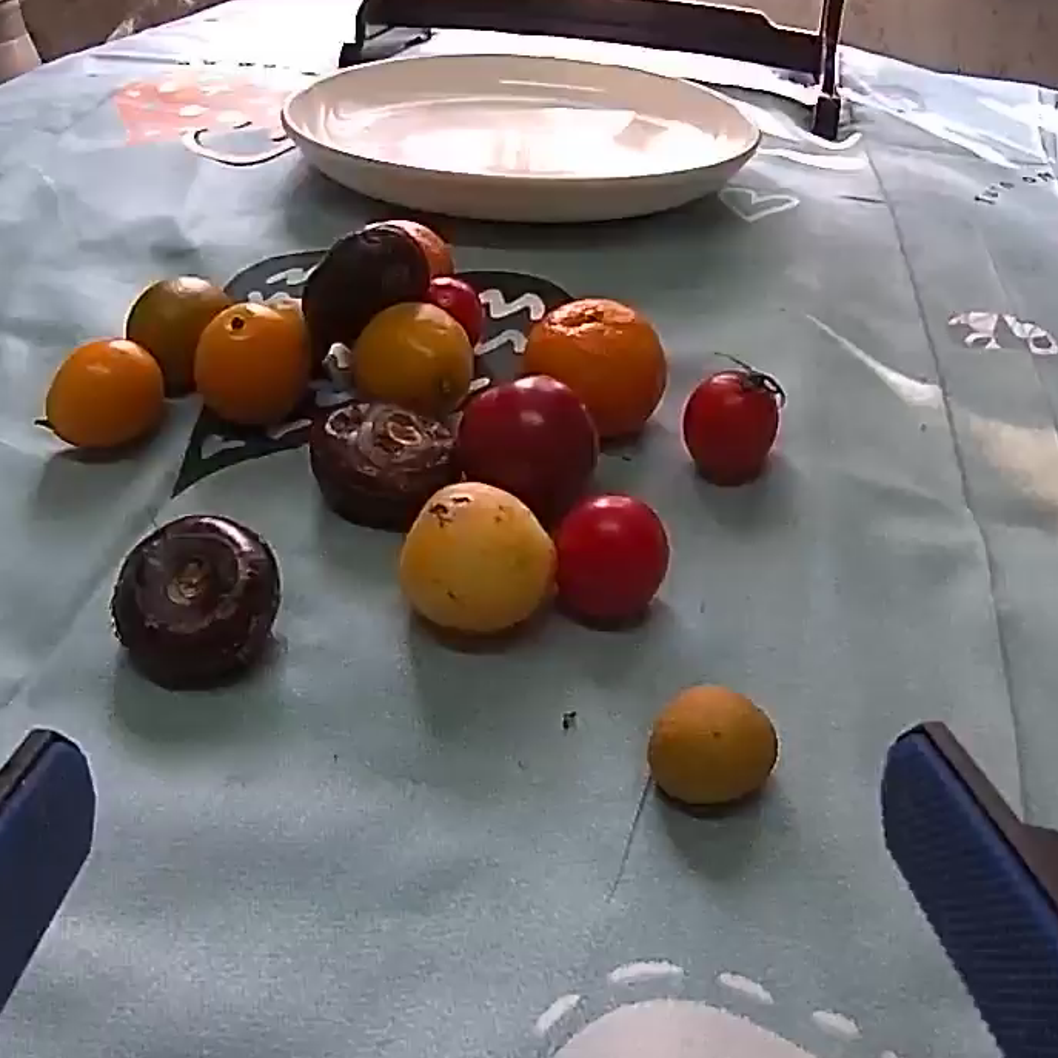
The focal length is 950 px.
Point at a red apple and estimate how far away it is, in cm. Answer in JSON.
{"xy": [525, 438], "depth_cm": 25.5}
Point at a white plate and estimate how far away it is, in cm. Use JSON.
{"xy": [518, 139], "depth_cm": 52.1}
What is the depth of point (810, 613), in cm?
23.4
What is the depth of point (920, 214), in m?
0.448
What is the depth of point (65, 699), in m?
0.208
